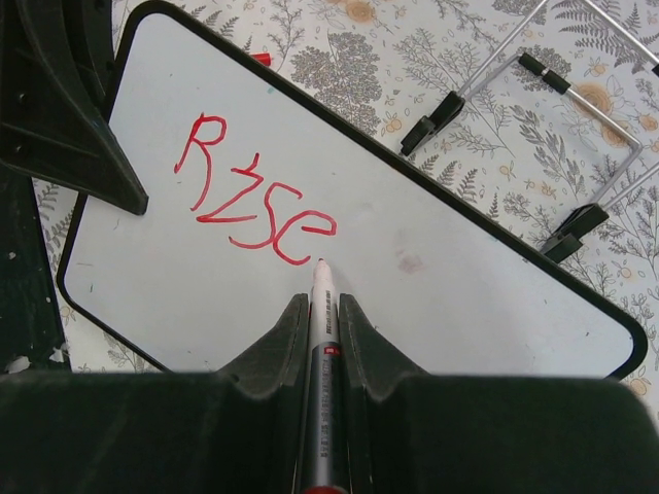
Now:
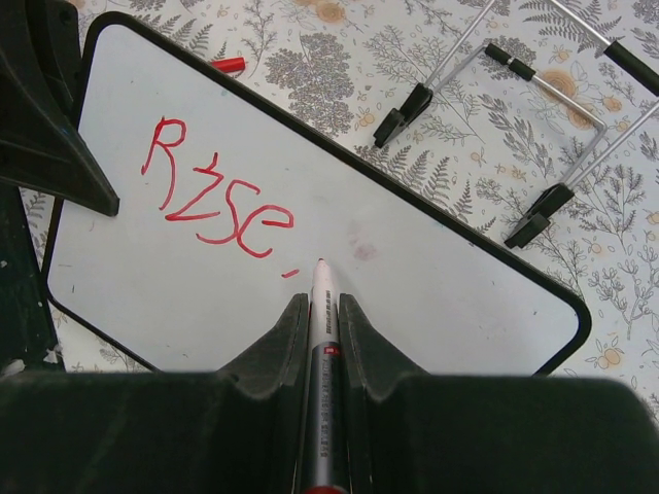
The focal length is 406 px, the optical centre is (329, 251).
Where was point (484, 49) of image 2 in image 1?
[518, 59]
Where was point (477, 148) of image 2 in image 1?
[506, 161]
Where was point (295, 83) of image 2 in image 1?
[321, 83]
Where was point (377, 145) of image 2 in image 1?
[403, 153]
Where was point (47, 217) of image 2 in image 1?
[63, 211]
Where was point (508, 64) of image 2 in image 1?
[542, 75]
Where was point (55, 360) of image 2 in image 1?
[61, 359]
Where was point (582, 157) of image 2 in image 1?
[615, 177]
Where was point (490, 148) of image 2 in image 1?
[520, 162]
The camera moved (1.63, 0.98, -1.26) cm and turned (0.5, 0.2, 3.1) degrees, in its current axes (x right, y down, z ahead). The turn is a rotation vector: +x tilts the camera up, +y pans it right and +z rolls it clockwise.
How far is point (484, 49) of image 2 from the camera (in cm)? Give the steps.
Match in image 1: (518, 59)
Lens distortion: small
Corrected for the turn = (518, 59) rotated by (-0.5, -0.2, -3.1) degrees = (505, 54)
Parallax in x = 505 − 484 = 21 px
Pixels from centre = 505 − 329 = 176 px
Depth = (focal length × move right − pixels from centre × move ahead) ÷ parallax = (406 × 1.63 − 176 × (-1.26)) ÷ 21 = (661.78 − (-221.76)) ÷ 21 = 883.54 ÷ 21 = 42.1 cm
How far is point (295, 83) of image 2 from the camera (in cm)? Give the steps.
Match in image 1: (321, 83)
Lens distortion: small
Corrected for the turn = (321, 83) rotated by (-0.5, -0.2, -3.1) degrees = (311, 88)
Parallax in x = 311 − 295 = 16 px
Pixels from centre = 311 − 329 = -18 px
Depth = (focal length × move right − pixels from centre × move ahead) ÷ parallax = (406 × 1.63 − (-18) × (-1.26)) ÷ 16 = (661.78 − 22.68) ÷ 16 = 639.1 ÷ 16 = 39.9 cm
